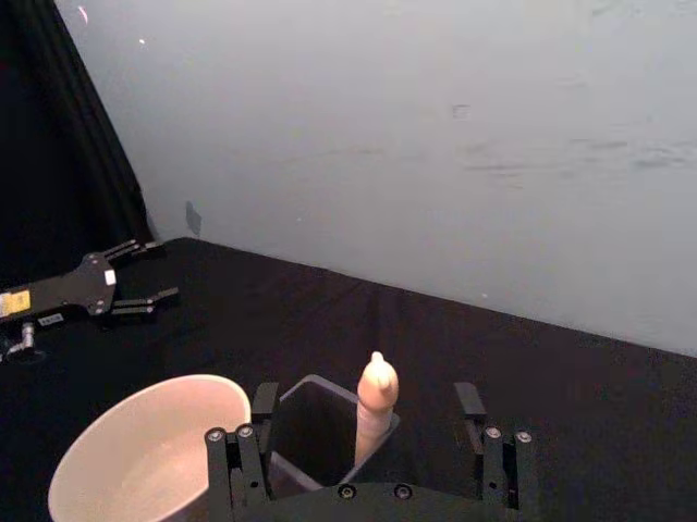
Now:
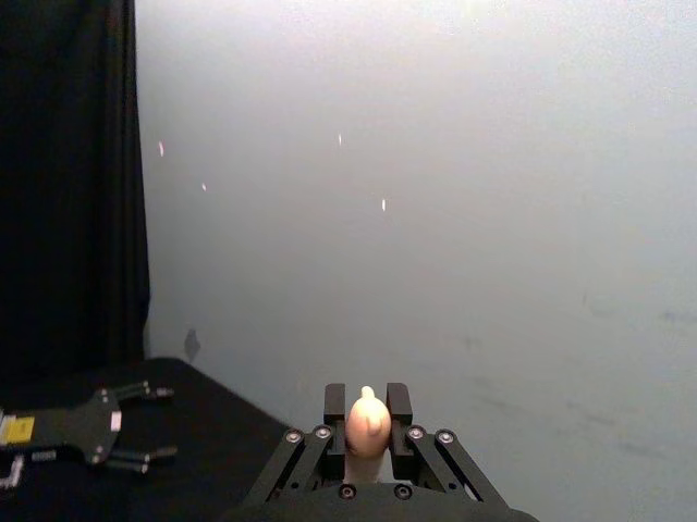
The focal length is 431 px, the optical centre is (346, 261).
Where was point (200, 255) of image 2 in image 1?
[167, 121]
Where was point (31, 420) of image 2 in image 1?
[26, 292]
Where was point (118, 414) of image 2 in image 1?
[111, 272]
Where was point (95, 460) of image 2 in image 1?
[98, 312]
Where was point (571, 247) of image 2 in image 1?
out of view
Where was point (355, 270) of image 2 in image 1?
[319, 72]
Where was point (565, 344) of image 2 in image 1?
[562, 68]
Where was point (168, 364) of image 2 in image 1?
[175, 241]
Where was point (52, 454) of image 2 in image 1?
[58, 315]
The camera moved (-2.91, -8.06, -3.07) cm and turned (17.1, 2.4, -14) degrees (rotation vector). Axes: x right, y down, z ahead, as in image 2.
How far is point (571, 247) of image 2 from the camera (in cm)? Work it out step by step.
Same point in image 1: out of view, so can't triangulate
Estimated depth: about 38.5 cm
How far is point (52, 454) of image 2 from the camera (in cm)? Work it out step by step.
Same point in image 1: (58, 315)
Lens distortion: small
Corrected for the turn = (58, 315) rotated by (-17.1, -2.4, 14) degrees = (-9, 373)
Shift in y = 373 - 454 = -81 px
Pixels from centre = 373 - 261 = 112 px
Depth = (focal length * move down - pixels from centre * move ahead) / shift = (431 * (-8.06) - 112 * (-3.07)) / (-81) = (-3473.86 - (-343.84)) / (-81) = -3130.02 / (-81) = 38.6 cm
